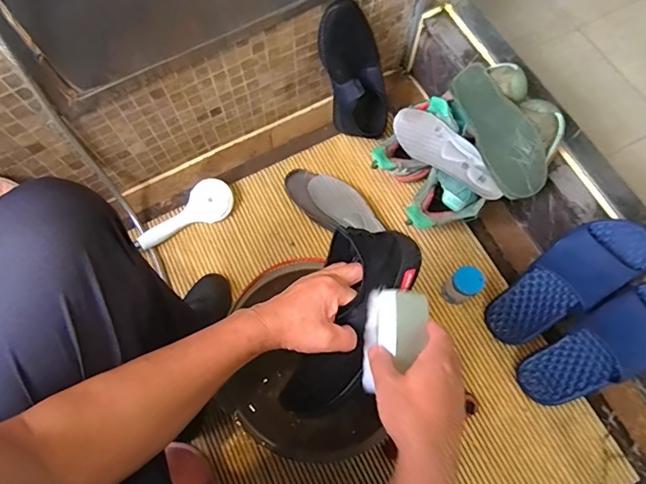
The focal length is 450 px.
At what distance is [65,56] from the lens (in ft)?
2.010

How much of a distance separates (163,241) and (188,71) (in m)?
0.335

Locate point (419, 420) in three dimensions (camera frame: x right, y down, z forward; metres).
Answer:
(0.079, 0.150, 0.389)

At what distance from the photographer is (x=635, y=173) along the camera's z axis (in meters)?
0.978

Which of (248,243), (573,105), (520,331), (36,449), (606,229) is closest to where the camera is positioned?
(36,449)

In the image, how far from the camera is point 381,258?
0.535 meters

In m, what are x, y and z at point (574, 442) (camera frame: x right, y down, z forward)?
(0.413, 0.332, 0.787)

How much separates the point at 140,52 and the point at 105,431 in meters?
0.555

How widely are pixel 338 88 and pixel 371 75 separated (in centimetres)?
7.3

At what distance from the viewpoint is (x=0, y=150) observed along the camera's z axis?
704mm

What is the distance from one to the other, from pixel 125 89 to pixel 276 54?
283 mm

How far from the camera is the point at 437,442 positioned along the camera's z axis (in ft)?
1.236

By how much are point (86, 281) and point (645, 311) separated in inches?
30.27

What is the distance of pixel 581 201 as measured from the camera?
2.554 ft

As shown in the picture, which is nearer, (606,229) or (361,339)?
(361,339)

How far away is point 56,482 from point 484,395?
2.226ft

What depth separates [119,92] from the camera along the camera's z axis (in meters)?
0.717

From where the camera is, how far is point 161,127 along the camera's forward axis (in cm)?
85.0

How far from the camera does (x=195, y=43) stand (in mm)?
712

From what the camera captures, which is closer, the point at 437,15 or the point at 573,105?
the point at 437,15

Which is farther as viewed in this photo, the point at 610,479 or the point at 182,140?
the point at 182,140

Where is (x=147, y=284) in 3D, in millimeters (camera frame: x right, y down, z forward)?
(-189, 45, 472)

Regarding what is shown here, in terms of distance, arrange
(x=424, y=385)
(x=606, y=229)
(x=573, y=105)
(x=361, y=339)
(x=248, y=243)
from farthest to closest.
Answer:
(x=573, y=105)
(x=248, y=243)
(x=606, y=229)
(x=361, y=339)
(x=424, y=385)
